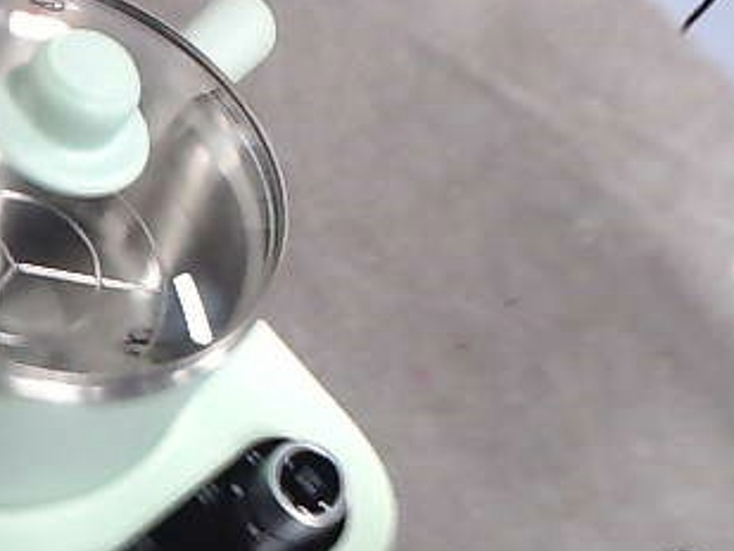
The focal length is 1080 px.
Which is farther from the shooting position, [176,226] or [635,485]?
[635,485]

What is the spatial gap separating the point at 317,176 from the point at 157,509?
262 mm

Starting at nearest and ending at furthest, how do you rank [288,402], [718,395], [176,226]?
[176,226] → [288,402] → [718,395]

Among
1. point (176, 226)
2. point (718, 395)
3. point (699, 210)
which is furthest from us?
point (699, 210)

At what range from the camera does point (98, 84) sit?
0.985ft

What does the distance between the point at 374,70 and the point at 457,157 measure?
7.5 cm

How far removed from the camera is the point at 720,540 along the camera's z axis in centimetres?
58.6

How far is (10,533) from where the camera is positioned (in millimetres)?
347

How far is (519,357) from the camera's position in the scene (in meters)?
0.59

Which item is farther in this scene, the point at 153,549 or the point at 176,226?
the point at 176,226

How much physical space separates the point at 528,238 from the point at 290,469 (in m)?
0.30

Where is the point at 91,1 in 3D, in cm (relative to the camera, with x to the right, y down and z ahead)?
(-9.6, -9.5, 37.6)

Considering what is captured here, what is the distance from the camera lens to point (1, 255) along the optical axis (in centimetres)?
37.1

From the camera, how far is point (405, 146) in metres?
0.65

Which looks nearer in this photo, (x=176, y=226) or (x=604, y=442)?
(x=176, y=226)

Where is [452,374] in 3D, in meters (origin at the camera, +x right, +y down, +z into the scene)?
(0.045, 0.052, 0.563)

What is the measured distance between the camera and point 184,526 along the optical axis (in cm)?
37.7

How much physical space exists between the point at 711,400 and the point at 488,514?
0.20m

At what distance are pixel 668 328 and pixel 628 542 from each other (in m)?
0.16

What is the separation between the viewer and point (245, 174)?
37.9 centimetres

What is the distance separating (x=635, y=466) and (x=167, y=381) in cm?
34.8

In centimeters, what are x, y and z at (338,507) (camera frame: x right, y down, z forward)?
(-1.1, 8.6, 39.7)

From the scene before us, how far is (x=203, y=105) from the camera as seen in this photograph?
1.265ft
